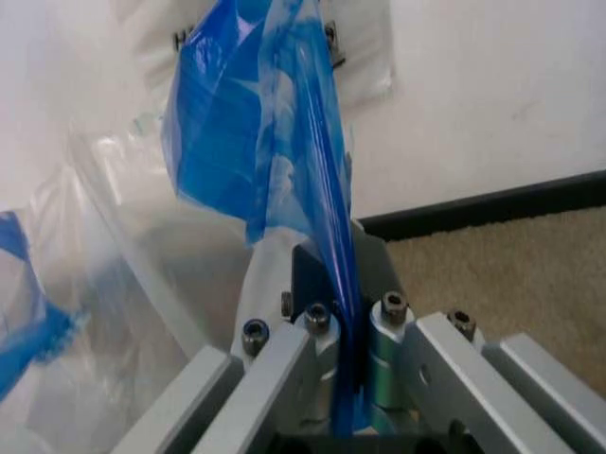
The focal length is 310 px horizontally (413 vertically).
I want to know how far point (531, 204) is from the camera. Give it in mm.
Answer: 491 millimetres
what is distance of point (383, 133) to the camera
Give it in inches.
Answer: 17.6 inches
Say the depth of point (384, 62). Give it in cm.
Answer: 38.4 centimetres
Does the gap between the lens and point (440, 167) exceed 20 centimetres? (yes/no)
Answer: yes
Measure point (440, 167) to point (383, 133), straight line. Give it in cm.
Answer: 10.5 centimetres
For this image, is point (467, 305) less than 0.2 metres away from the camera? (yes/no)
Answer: no
